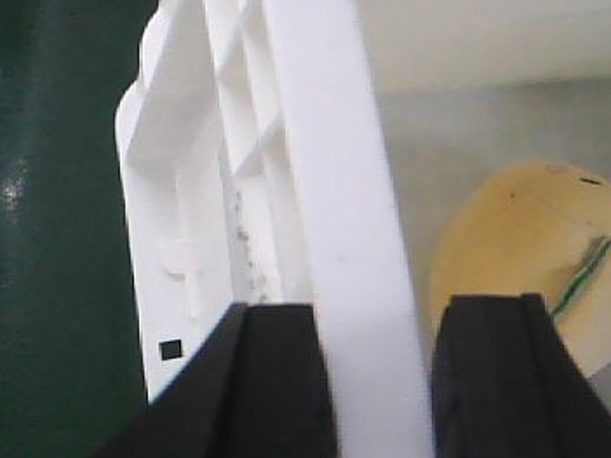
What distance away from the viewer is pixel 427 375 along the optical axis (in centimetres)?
11.1

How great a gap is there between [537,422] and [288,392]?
0.027 meters

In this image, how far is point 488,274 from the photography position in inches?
12.40

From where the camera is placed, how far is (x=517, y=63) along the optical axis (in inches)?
14.33

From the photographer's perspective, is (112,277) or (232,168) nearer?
(232,168)

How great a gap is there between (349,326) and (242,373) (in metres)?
0.018

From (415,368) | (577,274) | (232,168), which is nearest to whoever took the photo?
(415,368)

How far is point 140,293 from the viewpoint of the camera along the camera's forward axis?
324 mm

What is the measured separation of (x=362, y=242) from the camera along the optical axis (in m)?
0.115

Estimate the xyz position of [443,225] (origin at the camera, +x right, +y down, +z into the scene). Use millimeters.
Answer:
(59, -1, 368)

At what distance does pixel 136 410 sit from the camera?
34.6cm

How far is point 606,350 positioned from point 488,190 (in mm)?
75

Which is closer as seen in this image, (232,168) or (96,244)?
(232,168)

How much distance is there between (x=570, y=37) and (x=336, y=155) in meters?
0.262

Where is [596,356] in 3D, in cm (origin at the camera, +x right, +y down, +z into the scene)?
(10.9, 4.8, 32.2)

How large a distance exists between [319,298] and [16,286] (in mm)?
264

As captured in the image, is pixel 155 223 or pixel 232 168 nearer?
pixel 232 168

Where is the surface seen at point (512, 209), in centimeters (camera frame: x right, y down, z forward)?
(7.9, -0.7, 32.4)

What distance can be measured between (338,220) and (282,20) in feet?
0.096

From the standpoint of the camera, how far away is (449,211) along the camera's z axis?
14.59 inches

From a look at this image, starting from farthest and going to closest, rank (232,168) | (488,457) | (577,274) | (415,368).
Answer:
1. (577,274)
2. (232,168)
3. (415,368)
4. (488,457)

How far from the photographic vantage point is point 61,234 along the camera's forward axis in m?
0.361

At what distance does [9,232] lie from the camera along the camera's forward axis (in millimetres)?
357
